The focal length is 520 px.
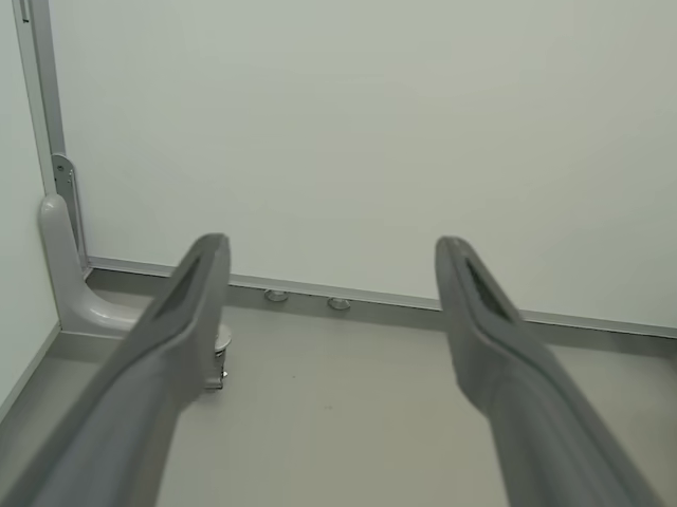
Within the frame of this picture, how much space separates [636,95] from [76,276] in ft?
2.17

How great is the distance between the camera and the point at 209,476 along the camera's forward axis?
0.56 meters

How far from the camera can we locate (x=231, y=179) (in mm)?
630

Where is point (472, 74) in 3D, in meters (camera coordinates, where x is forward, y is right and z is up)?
(0.567, 0.147, 0.198)

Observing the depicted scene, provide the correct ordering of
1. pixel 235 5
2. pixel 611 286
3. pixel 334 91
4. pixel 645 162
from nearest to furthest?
pixel 235 5
pixel 334 91
pixel 645 162
pixel 611 286

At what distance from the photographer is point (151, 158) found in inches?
23.96

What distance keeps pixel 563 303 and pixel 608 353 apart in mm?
142

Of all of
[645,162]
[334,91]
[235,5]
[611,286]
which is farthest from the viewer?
[611,286]

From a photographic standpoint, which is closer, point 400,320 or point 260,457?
point 260,457

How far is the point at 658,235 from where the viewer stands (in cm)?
69.6

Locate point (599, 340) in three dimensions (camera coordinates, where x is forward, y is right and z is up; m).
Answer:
(0.839, 0.410, -0.137)

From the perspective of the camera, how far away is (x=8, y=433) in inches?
21.78

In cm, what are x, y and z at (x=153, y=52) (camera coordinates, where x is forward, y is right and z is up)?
(53.7, -19.9, 21.7)

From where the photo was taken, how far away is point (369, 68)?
1.829 ft

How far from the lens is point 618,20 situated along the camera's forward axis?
1.767ft

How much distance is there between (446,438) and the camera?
0.65 m

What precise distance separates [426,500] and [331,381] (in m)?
0.18

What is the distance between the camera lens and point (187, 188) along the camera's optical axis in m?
0.64

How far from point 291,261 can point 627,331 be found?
20.16 inches

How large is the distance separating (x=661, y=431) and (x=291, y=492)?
0.51 meters

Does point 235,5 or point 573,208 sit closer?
point 235,5

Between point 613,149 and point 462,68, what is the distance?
0.22 metres
